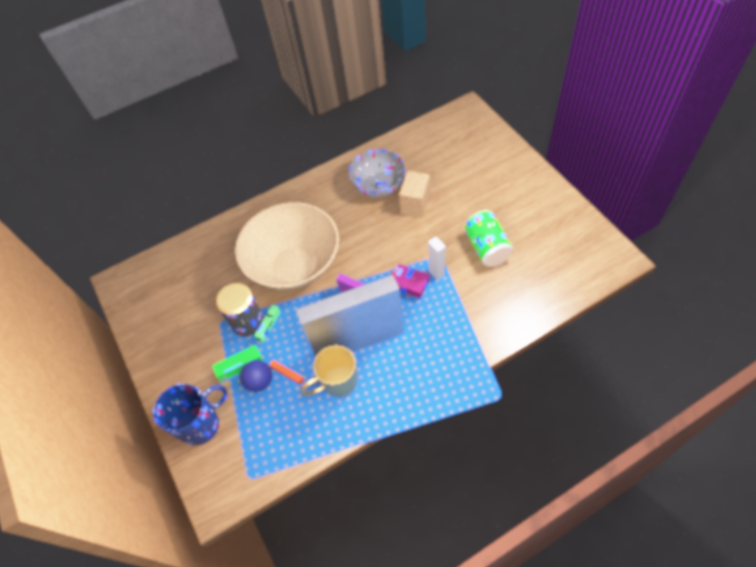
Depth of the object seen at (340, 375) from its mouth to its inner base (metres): 0.08
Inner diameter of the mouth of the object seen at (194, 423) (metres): 0.09
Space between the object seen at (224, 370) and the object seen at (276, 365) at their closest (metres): 0.02
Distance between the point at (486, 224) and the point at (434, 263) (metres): 0.15
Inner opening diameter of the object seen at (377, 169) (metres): 0.14
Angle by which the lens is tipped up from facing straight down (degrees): 33
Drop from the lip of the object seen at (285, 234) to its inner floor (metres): 0.08
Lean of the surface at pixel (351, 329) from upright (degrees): 0
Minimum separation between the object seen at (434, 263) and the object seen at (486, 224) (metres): 0.08
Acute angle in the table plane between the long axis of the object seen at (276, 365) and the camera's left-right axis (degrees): 33
